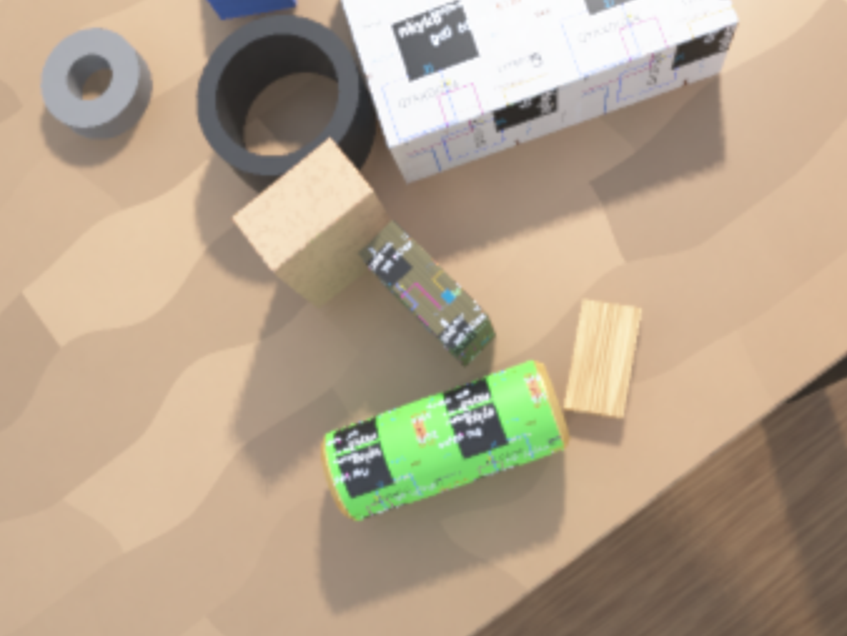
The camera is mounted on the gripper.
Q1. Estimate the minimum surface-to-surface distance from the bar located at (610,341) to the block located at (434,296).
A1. Around 0.05 m

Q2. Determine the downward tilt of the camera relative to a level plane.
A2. Around 75 degrees

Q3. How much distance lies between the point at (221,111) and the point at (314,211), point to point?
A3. Around 0.12 m

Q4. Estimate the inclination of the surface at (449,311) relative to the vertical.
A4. Around 90 degrees

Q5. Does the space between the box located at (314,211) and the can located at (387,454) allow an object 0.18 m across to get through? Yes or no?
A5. No

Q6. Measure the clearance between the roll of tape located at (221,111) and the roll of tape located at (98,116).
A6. Around 0.06 m

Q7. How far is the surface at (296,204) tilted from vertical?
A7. Around 90 degrees

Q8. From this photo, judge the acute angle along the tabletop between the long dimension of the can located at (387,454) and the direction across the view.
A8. Around 19 degrees

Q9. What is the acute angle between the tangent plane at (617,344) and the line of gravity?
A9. Around 90 degrees

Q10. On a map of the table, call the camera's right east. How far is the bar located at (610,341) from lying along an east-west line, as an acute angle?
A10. Around 79 degrees

